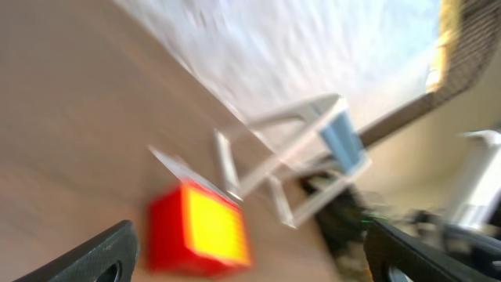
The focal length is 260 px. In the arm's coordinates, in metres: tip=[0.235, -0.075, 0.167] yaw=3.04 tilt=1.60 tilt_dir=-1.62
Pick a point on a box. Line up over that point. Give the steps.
Box: at (199, 234)
Where the gripper would land: below the picture
Offset right in the picture ≈ 0.073 m
Offset up in the picture ≈ 0.129 m
Picture right, in the arm's axes = (cos(yaw), sin(yaw)) = (cos(3.04), sin(3.04)) = (-0.995, 0.101)
Picture up, in the arm's axes = (-sin(yaw), cos(yaw)) = (-0.101, -0.995)
Move = offset right × picture right + offset up × picture up = 0.073 × (-0.995, 0.101) + 0.129 × (-0.101, -0.995) = (-0.086, -0.121) m
Goal = tip + move = (0.235, -0.075) + (-0.086, -0.121) = (0.149, -0.196) m
Distance to move = √((-0.086)² + (-0.121)²) = 0.148 m
Already lined up (within 0.02 m)? 0.148 ≥ 0.02, so no
